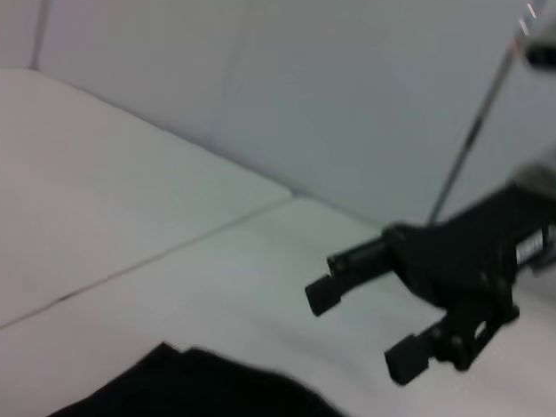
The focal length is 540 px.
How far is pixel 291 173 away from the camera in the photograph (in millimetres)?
837

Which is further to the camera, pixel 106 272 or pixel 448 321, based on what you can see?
pixel 106 272

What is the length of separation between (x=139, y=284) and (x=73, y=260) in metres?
0.060

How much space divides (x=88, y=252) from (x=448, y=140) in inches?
19.38

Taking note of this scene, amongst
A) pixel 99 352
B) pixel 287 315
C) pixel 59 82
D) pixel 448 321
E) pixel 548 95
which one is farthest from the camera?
pixel 59 82

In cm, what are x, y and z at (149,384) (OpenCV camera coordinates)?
(-8.3, 11.4, 35.0)

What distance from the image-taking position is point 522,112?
0.698 meters

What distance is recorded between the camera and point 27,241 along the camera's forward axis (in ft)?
1.559

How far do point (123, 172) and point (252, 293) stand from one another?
0.271 metres

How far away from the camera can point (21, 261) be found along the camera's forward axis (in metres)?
0.445

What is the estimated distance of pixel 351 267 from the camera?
0.348 metres

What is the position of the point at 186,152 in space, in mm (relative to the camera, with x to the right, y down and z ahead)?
(-142, -86, 832)

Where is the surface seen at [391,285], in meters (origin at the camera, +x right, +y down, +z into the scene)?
(0.129, 0.089, 0.622)

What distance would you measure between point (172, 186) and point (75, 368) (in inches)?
14.18

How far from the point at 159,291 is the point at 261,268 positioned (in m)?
0.129

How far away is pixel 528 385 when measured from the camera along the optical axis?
511mm

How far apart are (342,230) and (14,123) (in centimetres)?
45.9

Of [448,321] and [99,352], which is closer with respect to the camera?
[448,321]

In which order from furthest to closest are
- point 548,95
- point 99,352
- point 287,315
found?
point 548,95 → point 287,315 → point 99,352

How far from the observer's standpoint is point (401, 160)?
0.769 m

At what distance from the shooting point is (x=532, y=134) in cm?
70.0

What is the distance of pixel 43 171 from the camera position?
2.017ft

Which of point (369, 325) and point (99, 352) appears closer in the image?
point (99, 352)
